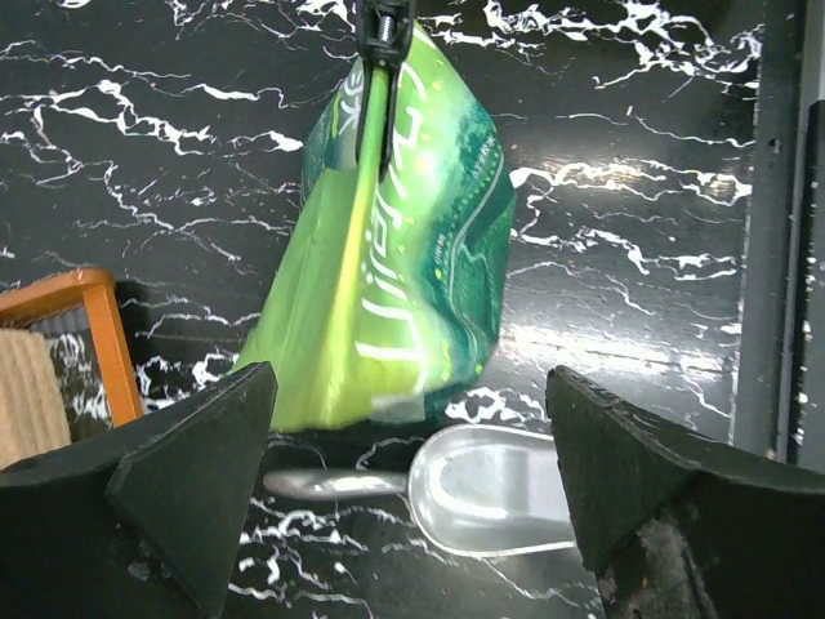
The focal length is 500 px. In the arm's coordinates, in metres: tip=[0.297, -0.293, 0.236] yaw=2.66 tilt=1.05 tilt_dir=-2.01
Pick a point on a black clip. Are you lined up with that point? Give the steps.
Black clip: at (384, 22)
Where the gripper would land if it went straight down: (418, 386)
Error right in the picture ≈ -0.011 m
Error up in the picture ≈ 0.131 m
Picture right, in the arm's axes = (cos(yaw), sin(yaw)) = (cos(2.66), sin(2.66)) = (-0.886, 0.463)
Picture up, in the arm's axes = (-sin(yaw), cos(yaw)) = (-0.463, -0.886)
Move = error right × picture right + error up × picture up = -0.011 × (-0.886, 0.463) + 0.131 × (-0.463, -0.886) = (-0.051, -0.121) m
Goal = tip + move = (0.297, -0.293) + (-0.051, -0.121) = (0.246, -0.414) m
Length of the move = √((-0.051)² + (-0.121)²) = 0.131 m
Lined up (within 0.02 m)? 0.131 ≥ 0.02, so no
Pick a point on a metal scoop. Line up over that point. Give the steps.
Metal scoop: at (482, 486)
Where the gripper would land if it went straight down: (418, 386)
Error right in the picture ≈ 0.034 m
Error up in the picture ≈ -0.062 m
Picture right, in the arm's axes = (cos(yaw), sin(yaw)) = (cos(2.66), sin(2.66)) = (-0.886, 0.463)
Picture up, in the arm's axes = (-sin(yaw), cos(yaw)) = (-0.463, -0.886)
Move = error right × picture right + error up × picture up = 0.034 × (-0.886, 0.463) + (-0.062) × (-0.463, -0.886) = (-0.001, 0.071) m
Goal = tip + move = (0.297, -0.293) + (-0.001, 0.071) = (0.296, -0.222) m
Length of the move = √((-0.001)² + 0.071²) = 0.071 m
Already lined up (within 0.02 m)? 0.071 ≥ 0.02, so no
